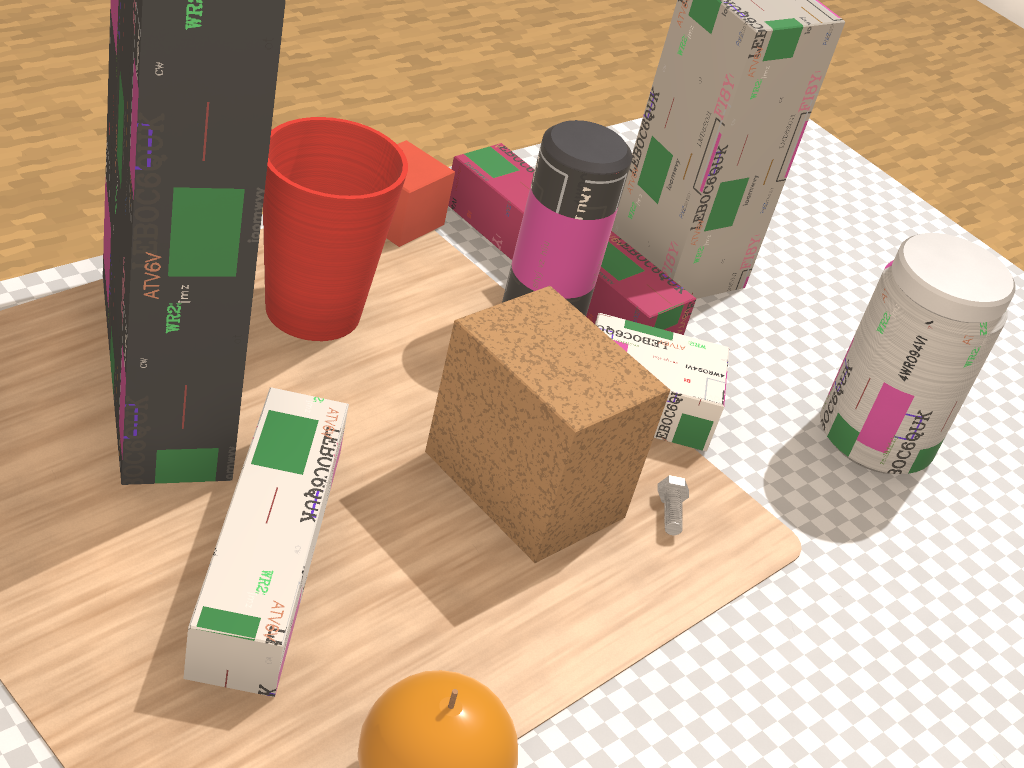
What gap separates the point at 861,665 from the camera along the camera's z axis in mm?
773

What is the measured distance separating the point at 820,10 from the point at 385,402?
350 mm

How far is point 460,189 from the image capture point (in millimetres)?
1002

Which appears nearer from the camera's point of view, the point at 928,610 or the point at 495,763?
the point at 495,763

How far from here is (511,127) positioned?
2.74 m

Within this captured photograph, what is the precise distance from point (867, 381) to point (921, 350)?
0.04 m

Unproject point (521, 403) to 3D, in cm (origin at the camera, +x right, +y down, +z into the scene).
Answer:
(0.5, 1.0, 74.4)

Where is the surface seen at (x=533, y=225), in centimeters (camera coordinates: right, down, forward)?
(1.3, -9.3, 87.2)

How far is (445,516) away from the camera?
793mm

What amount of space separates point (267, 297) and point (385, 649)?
25.5cm

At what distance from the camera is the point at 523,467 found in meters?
0.76

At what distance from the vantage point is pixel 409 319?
91.4cm

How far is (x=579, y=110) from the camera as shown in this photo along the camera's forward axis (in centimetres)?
284.0

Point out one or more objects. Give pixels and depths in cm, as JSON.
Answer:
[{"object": "cup", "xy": [323, 228], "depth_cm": 81.6}, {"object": "bolt", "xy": [673, 501], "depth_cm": 82.0}]

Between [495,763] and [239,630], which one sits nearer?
[495,763]

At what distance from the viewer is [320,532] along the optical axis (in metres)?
0.77

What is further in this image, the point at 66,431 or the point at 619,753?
the point at 66,431

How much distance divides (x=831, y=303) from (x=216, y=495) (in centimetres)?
46.3
